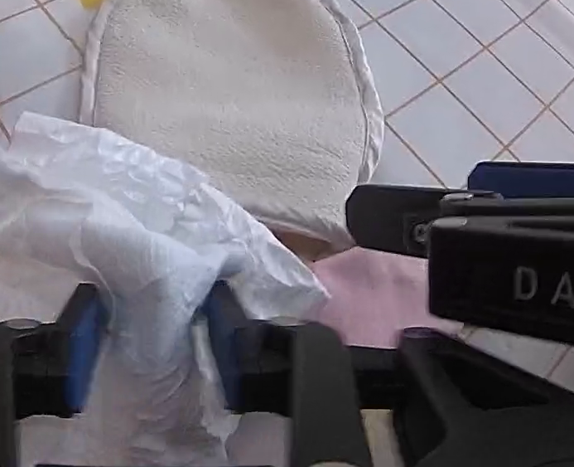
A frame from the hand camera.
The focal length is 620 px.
**What is the distance between the spot at pixel (371,217) and the spot at pixel (335,206), measured point to point (centimetres)?**
Roughly 6.6 cm

**Which one is more in the foreground, the spot at pixel (94,12) or the spot at pixel (371,217)?**
The spot at pixel (371,217)

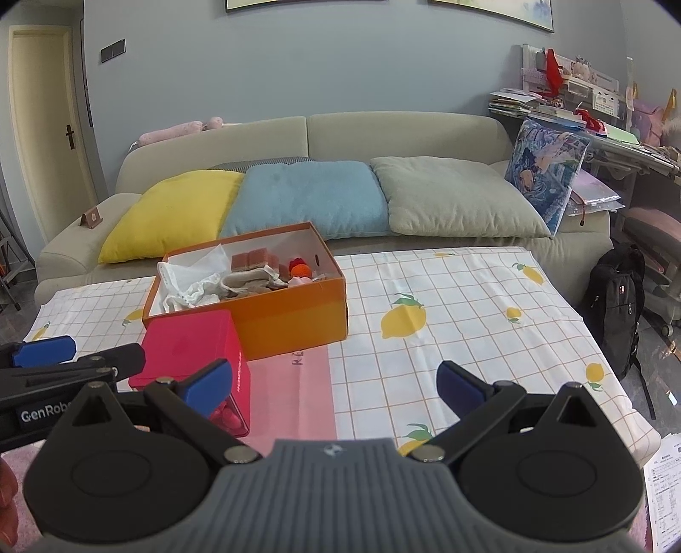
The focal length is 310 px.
**What is the distance between the spot at pixel (91,167) and the spot at pixel (343,219), measured point to point (centimetres)?**
Roughly 300.8 cm

**Which one is more in the foreground, the spot at pixel (91,167) or the spot at pixel (412,47)?**
The spot at pixel (412,47)

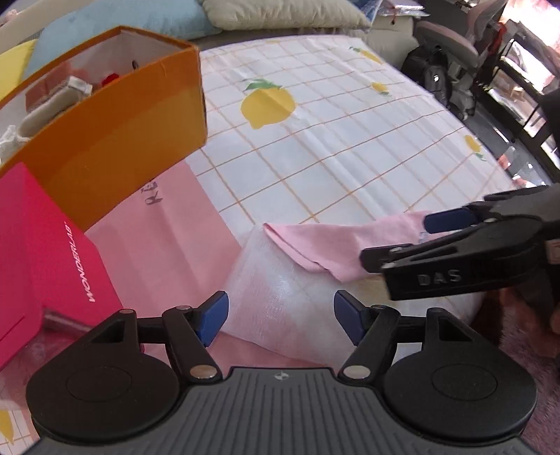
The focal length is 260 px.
**What is the distance between the spot at pixel (132,215) and the spot at pixel (301,210), measured point to point (centimetres)?**
Roughly 15.8 cm

**Which one is more in the foreground, the spot at pixel (269,172) or the spot at pixel (284,60)?**
The spot at pixel (269,172)

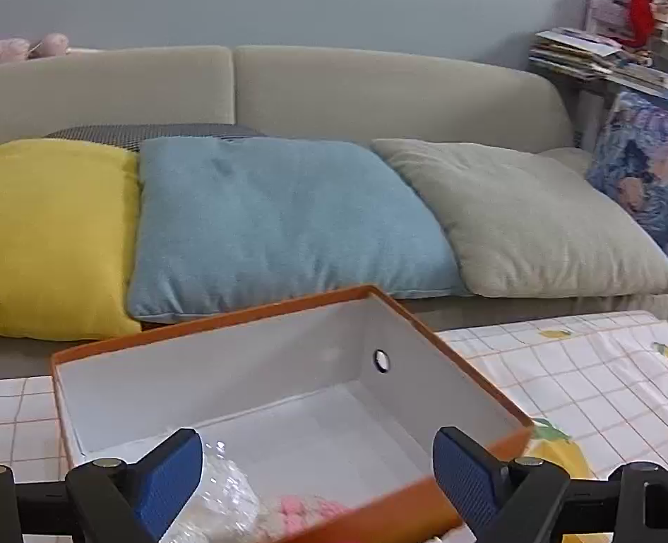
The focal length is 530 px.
**What is the distance between the spot at pixel (513,218) and the spot at pixel (384,308), measured point to point (centimetres)?**
Roughly 32.8 cm

**Which one is more in the foreground, the spot at pixel (384,308) or the spot at pixel (352,32)?**
The spot at pixel (384,308)

